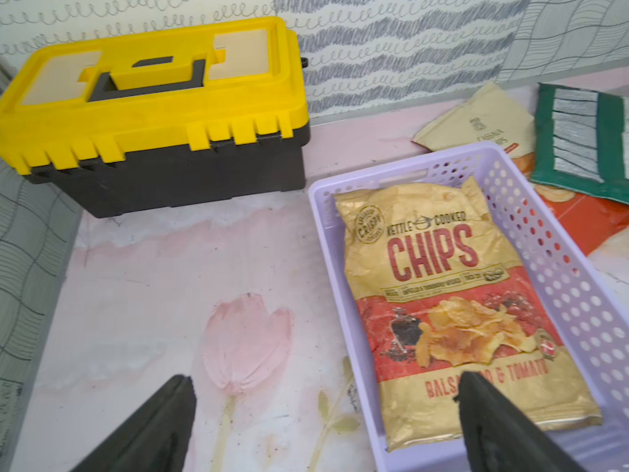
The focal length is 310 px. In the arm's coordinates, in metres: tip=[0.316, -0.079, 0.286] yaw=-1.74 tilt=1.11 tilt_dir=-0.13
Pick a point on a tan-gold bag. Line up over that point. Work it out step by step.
Tan-gold bag: at (451, 310)
Going straight down, the gripper lands at: (345, 440)
Offset right in the image ≈ 0.117 m
Offset up in the image ≈ 0.104 m
Image right, in the arm's axes = (cos(yaw), sin(yaw)) = (cos(-1.74), sin(-1.74)) = (-0.168, -0.986)
Image up, in the arm's axes = (-sin(yaw), cos(yaw)) = (0.986, -0.168)
Move = offset right × image right + offset up × image up = 0.117 × (-0.168, -0.986) + 0.104 × (0.986, -0.168) = (0.083, -0.133) m
New position = tip + move = (0.316, -0.079) + (0.083, -0.133) = (0.399, -0.212) m
Length of the move = √(0.083² + (-0.133)²) = 0.157 m
Lined up before the move (within 0.02 m)? 0.157 ≥ 0.02, so no
